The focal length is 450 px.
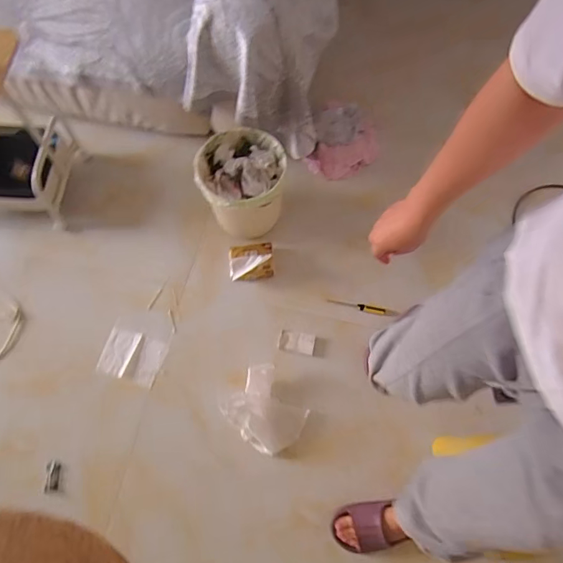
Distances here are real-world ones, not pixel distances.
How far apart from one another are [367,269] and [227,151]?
53.2 cm

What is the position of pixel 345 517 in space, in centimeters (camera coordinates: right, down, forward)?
(15.8, 58.4, 109.9)

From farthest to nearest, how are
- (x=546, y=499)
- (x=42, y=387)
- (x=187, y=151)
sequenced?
1. (x=187, y=151)
2. (x=42, y=387)
3. (x=546, y=499)

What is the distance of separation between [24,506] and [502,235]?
4.103 ft

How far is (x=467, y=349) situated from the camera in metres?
0.601

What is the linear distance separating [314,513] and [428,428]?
368 mm

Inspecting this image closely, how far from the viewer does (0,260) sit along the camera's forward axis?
135.7cm

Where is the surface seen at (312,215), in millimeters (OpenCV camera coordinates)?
(96, -204, 1382)

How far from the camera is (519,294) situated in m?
0.504

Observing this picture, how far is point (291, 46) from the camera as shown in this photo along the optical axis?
114.9 centimetres

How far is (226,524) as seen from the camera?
1.119 meters

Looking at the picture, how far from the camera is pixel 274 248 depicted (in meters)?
1.356

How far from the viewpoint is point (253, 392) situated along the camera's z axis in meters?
1.165

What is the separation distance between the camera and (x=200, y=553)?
1.083 meters

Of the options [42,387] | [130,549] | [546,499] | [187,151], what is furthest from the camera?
[187,151]

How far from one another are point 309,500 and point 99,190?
3.675ft

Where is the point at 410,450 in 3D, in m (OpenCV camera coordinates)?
(0.340, 0.445, 1.170)

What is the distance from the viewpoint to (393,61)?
6.516ft

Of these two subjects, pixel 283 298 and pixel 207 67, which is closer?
pixel 207 67

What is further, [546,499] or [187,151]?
[187,151]

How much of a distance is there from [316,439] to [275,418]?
0.125 metres

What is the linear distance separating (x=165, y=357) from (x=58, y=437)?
338 millimetres
